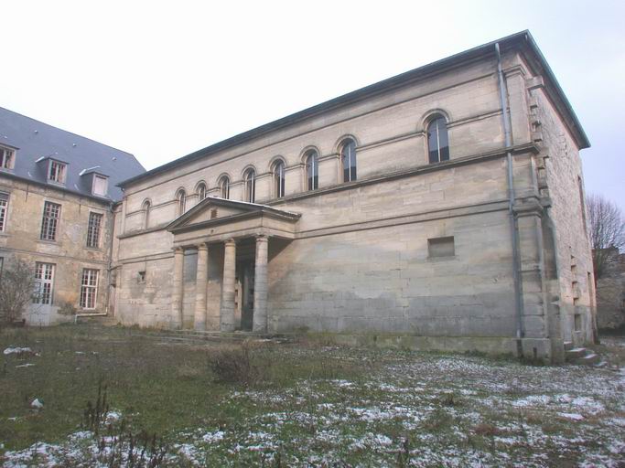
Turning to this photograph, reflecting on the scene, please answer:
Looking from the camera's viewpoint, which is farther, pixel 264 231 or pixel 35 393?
pixel 264 231

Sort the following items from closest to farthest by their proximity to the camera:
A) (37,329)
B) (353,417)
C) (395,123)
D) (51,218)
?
1. (353,417)
2. (395,123)
3. (37,329)
4. (51,218)

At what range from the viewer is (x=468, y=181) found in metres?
13.7

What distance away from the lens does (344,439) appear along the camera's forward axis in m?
4.41

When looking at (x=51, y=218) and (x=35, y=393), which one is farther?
(x=51, y=218)

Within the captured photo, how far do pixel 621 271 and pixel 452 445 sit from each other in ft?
111

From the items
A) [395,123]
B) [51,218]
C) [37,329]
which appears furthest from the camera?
[51,218]

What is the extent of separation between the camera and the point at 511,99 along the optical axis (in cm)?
1325

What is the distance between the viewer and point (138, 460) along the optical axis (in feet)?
12.0

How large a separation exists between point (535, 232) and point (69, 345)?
13715mm

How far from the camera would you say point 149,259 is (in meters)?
24.7

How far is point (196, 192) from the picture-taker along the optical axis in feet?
76.0

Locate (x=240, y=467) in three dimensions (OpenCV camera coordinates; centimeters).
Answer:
(-62, 200, 366)

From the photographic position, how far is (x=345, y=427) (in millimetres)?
4816

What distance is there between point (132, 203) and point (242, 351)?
1934 centimetres

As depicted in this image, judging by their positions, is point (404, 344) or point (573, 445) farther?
point (404, 344)

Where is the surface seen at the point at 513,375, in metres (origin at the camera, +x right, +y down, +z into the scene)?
(4.28, 3.01, 9.10)

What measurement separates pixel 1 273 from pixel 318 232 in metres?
18.7

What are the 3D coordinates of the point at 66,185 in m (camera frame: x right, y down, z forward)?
(-16.28, -3.24, 28.30)

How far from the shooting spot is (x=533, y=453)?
4133 mm

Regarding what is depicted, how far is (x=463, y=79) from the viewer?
1437cm

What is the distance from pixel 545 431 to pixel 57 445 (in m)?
5.11

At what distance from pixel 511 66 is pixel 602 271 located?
2491cm
